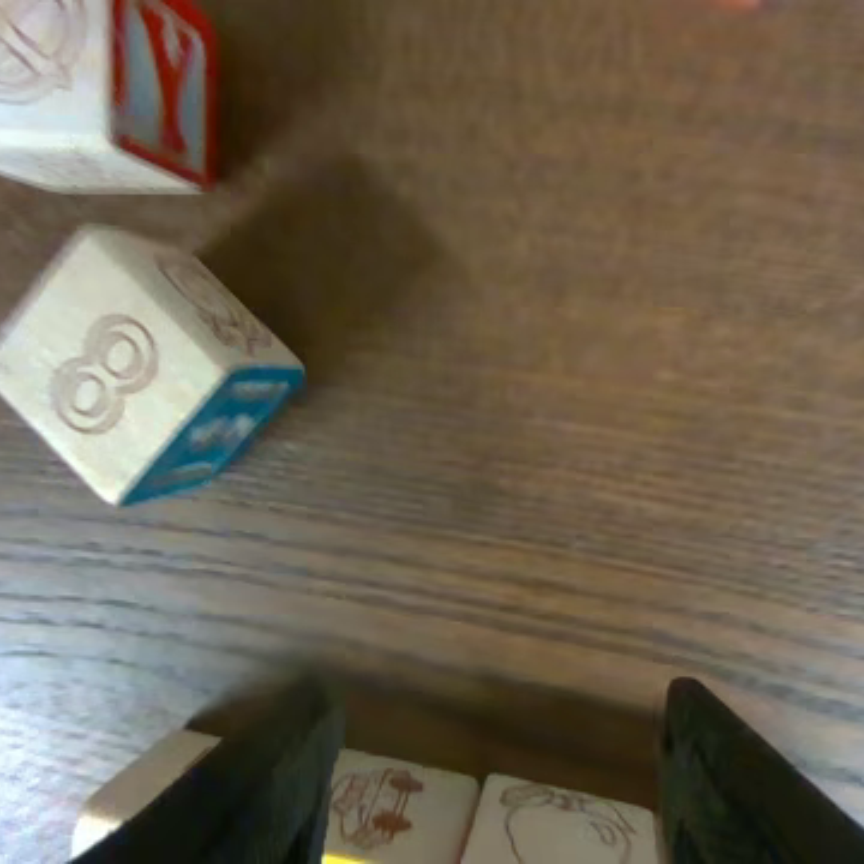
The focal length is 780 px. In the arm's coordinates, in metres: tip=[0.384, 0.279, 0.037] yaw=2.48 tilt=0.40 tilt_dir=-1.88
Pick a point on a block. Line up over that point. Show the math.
Block: pixel (133, 361)
Going straight down, the gripper lands at: (527, 610)
Error right in the image ≈ -0.055 m
Error up in the image ≈ 0.043 m
Image right, in the arm's axes = (cos(yaw), sin(yaw)) = (cos(2.48), sin(2.48)) = (-0.789, 0.614)
Image up, in the arm's axes = (-sin(yaw), cos(yaw)) = (-0.614, -0.789)
Move = error right · image right + error up · image up = -0.055 · (-0.789, 0.614) + 0.043 · (-0.614, -0.789) = (0.017, -0.068) m
New position = tip + move = (0.384, 0.279) + (0.017, -0.068) = (0.401, 0.211) m
Length of the move = √(0.017² + (-0.068)²) = 0.070 m
Lined up already (within 0.02 m)? 0.070 ≥ 0.02, so no
